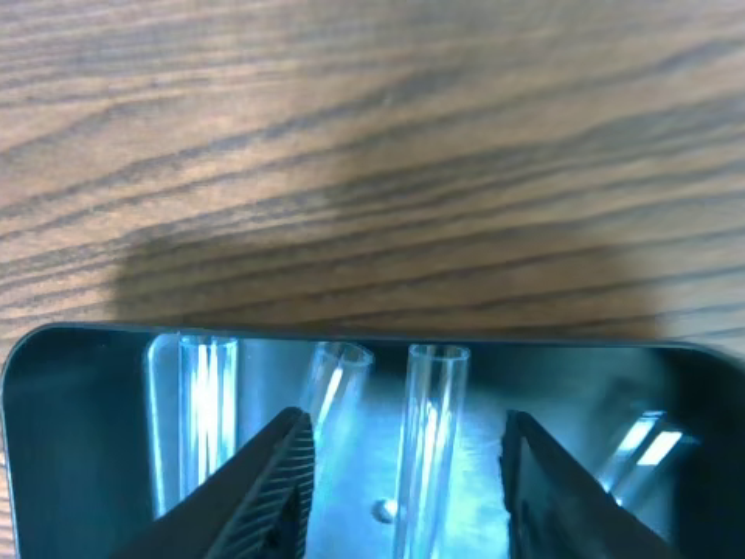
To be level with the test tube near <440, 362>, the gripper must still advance 4.7 centimeters.
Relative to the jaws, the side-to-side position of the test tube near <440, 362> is 0.6 centimeters to the right.
